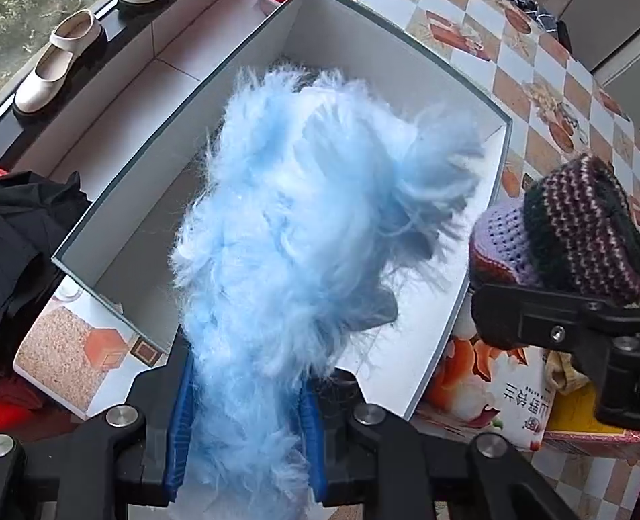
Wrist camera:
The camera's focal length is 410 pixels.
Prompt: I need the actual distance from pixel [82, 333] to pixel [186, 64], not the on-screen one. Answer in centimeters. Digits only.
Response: 89.9

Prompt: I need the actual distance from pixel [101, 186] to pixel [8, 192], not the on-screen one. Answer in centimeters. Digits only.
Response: 41.4

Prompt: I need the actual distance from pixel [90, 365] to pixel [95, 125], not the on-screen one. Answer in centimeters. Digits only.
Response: 77.0

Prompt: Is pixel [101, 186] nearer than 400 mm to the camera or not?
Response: No.

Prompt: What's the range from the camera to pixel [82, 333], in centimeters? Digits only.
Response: 24.7

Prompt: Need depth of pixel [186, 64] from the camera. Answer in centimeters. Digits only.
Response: 93.3

